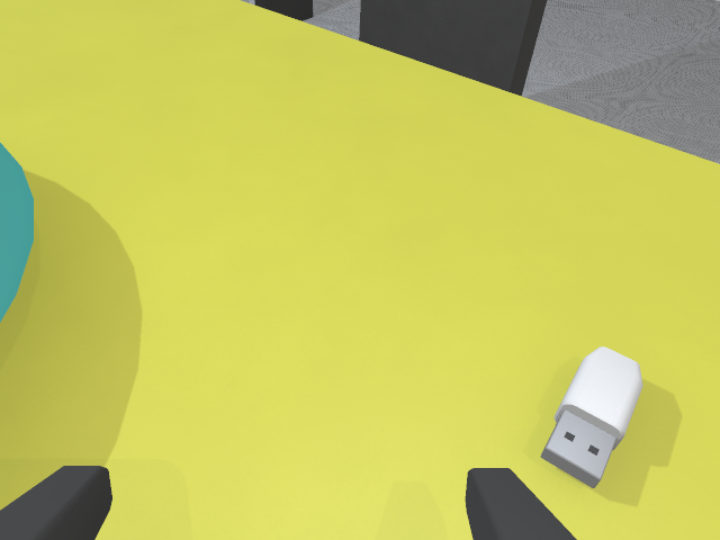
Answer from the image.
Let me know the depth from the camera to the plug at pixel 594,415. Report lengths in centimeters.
11.7 centimeters.
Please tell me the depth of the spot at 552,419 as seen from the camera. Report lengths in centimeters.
12.7 centimeters.
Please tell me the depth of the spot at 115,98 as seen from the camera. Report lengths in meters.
0.237 meters.
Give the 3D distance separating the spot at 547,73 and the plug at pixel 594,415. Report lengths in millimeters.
2742 millimeters.
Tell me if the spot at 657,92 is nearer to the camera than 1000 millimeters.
No.
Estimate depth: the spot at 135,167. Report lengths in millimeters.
198 millimeters.
